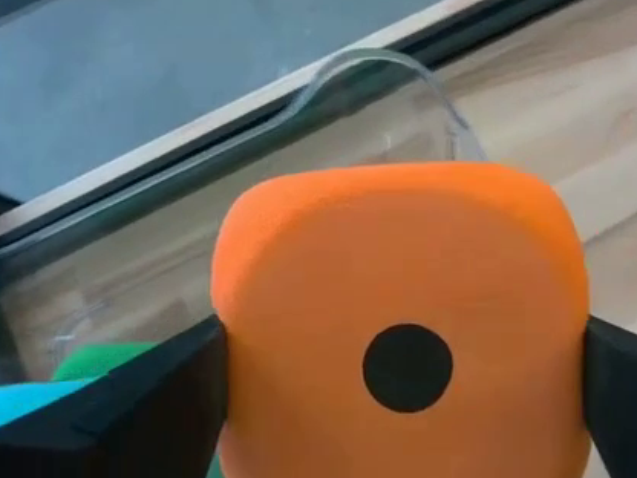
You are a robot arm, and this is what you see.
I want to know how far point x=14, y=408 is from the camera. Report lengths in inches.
Approximately 5.1 in.

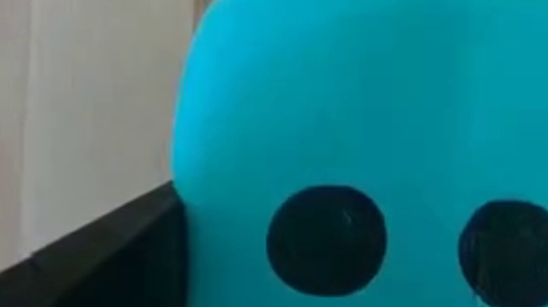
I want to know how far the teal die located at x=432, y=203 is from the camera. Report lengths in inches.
Approximately 3.4 in.

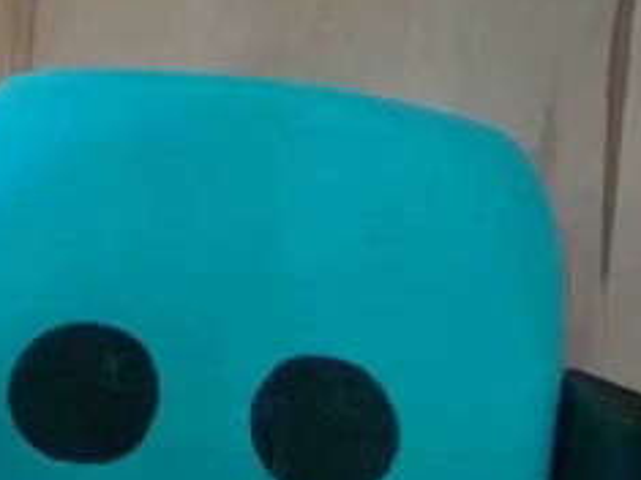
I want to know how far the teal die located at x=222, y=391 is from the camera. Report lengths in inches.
Approximately 4.2 in.

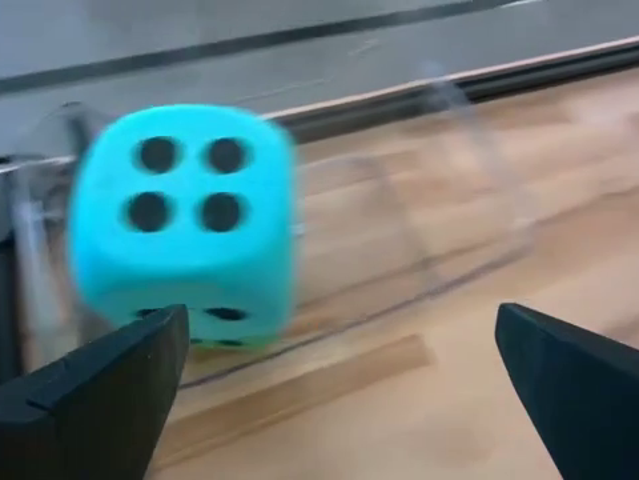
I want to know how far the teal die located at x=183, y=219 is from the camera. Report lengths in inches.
Approximately 6.3 in.

